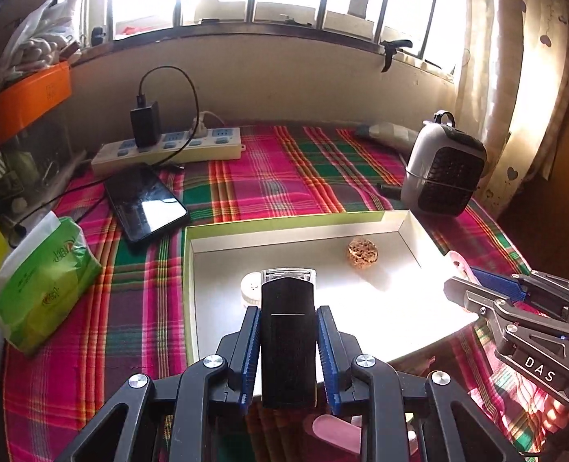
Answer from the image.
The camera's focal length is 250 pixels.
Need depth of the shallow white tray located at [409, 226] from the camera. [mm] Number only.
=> 264
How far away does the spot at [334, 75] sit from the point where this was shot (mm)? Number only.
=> 456
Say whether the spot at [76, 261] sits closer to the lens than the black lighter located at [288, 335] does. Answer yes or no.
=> no
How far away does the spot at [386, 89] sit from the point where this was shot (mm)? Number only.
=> 493
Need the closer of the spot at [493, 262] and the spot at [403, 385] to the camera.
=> spot at [403, 385]
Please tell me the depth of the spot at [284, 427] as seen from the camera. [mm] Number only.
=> 133
